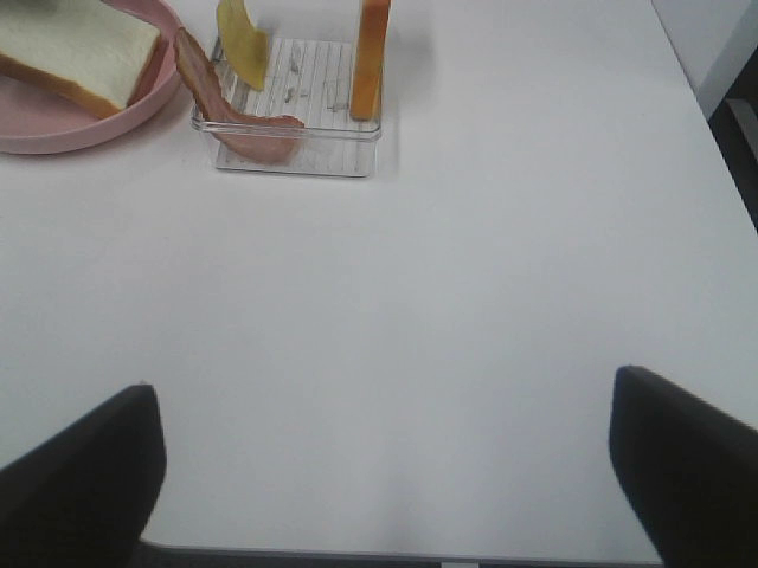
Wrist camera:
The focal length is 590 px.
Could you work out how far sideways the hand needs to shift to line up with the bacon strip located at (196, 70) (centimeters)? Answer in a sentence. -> To be in line with the bacon strip located at (196, 70), the fingertips should slide 11.9 centimeters left.
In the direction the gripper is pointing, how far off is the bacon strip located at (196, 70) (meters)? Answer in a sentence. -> Looking down the gripper's axis, the fingertips are behind the bacon strip located at (196, 70) by 0.332 meters.
